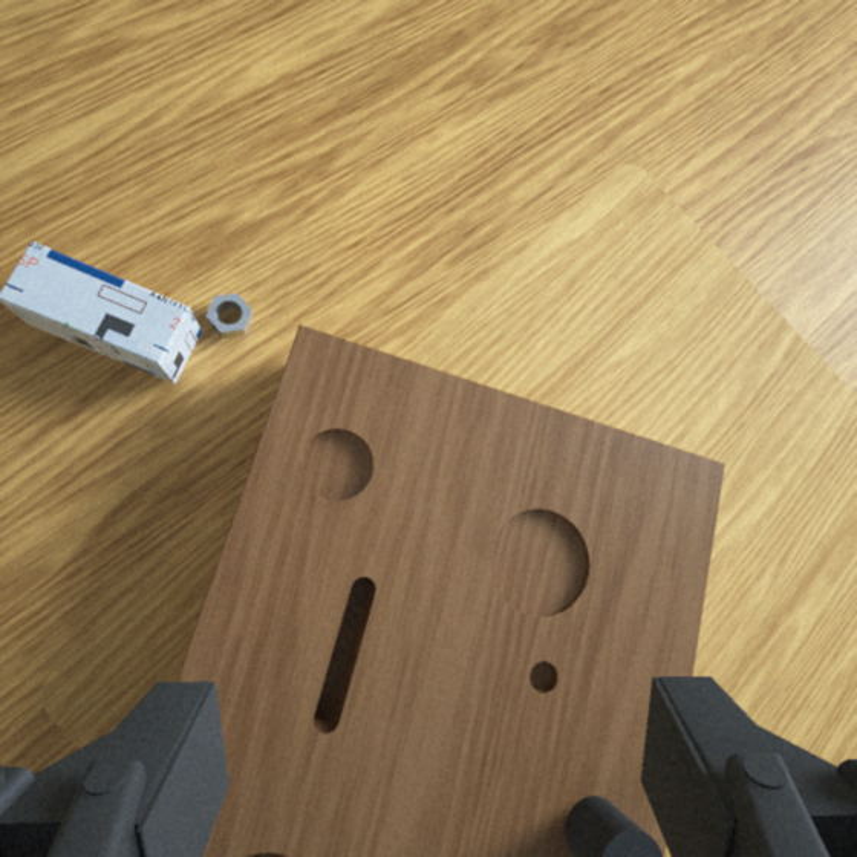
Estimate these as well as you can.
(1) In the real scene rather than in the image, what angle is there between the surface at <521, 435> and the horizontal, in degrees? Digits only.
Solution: 0
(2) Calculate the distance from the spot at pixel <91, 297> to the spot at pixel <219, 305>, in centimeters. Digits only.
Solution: 5
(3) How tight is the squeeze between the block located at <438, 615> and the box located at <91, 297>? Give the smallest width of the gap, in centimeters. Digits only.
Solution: 4
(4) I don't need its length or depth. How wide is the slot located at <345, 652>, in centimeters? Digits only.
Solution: 1
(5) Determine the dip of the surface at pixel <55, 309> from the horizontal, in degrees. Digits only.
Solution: 1
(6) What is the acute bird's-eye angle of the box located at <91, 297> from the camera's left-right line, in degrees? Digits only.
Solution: 21
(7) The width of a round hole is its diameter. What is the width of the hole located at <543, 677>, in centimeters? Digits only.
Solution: 1
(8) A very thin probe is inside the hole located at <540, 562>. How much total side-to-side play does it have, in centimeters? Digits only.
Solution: 4
